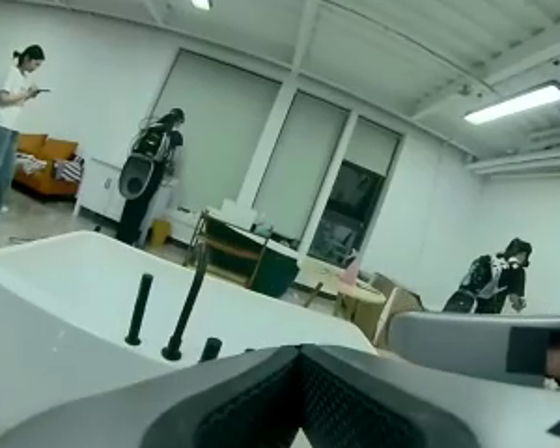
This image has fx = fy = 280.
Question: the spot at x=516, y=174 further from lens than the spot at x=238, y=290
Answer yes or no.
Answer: yes

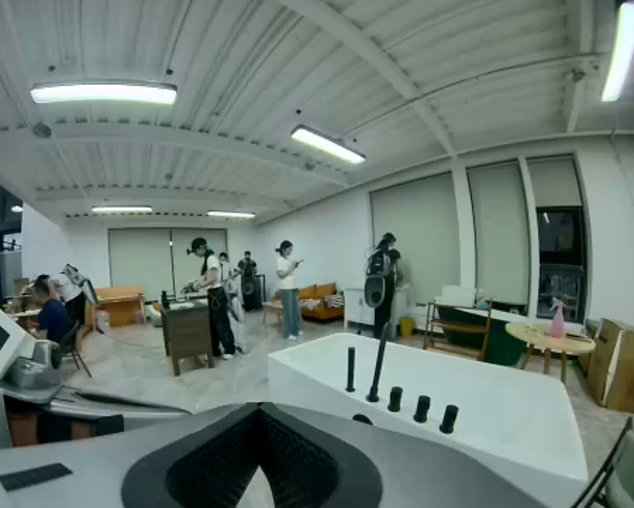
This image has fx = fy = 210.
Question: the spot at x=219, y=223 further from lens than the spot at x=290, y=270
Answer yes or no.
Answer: yes

